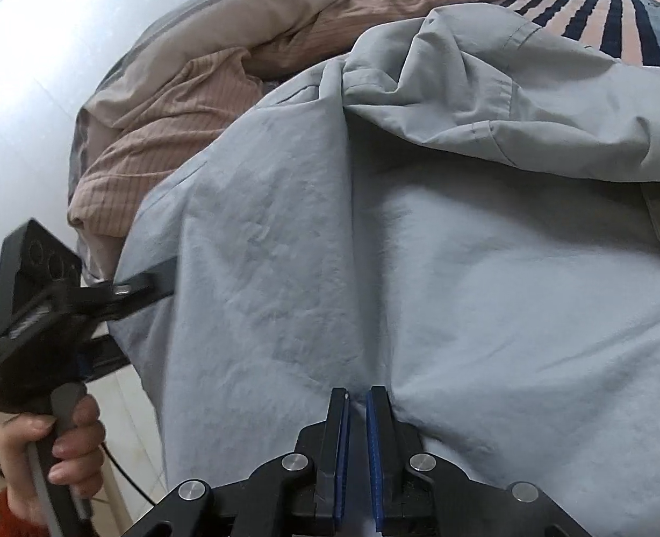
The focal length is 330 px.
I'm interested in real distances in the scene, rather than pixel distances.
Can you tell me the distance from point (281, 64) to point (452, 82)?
601 mm

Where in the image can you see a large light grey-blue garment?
[471, 284]

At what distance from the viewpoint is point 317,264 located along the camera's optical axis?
4.75 inches

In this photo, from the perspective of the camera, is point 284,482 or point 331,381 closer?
point 284,482

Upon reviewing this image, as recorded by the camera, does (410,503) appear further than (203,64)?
No

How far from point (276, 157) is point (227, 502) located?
12.8cm

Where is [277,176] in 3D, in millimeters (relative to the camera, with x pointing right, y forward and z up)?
(-22, 134, 39)

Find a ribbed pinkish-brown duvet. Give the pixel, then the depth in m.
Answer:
(191, 107), 0.432 m

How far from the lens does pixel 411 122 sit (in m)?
0.134

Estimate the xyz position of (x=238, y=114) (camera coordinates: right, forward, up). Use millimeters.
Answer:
(-150, 482, 253)

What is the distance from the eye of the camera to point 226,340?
0.122 metres

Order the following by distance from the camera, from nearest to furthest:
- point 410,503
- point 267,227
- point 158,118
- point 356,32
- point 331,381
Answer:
point 410,503
point 331,381
point 267,227
point 158,118
point 356,32

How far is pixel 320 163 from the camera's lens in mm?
131

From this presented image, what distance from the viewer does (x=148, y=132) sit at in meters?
0.401

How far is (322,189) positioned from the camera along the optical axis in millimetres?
128

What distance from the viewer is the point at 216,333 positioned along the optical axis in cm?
12.5

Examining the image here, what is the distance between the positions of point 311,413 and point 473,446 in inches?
2.12

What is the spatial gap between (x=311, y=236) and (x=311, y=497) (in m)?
0.090

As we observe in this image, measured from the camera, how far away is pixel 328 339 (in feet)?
0.368
